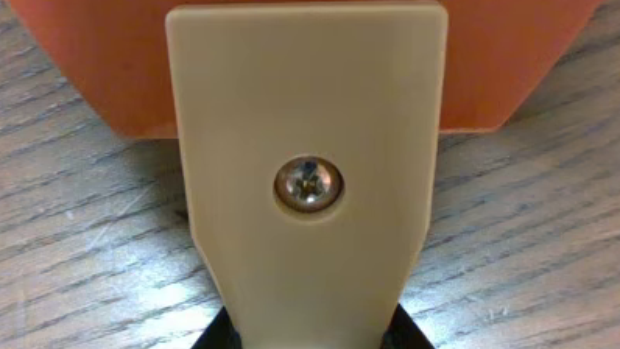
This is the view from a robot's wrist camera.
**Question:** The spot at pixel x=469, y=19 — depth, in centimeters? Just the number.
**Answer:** 6.4

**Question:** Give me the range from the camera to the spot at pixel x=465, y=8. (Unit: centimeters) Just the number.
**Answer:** 6.3

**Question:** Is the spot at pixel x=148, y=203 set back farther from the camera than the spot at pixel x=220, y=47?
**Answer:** Yes.

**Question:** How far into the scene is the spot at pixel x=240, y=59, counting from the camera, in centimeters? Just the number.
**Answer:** 5.5

